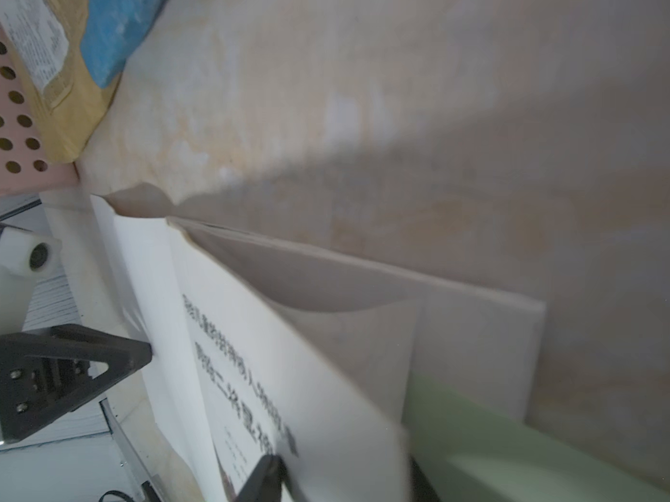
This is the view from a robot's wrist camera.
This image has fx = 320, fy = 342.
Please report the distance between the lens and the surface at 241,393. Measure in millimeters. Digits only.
102

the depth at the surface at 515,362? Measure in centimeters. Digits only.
6.9

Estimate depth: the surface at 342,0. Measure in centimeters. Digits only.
7.6

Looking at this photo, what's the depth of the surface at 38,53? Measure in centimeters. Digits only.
19.6

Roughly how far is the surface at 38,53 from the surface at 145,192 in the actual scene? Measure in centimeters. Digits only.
10.1

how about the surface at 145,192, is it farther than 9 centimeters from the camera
yes

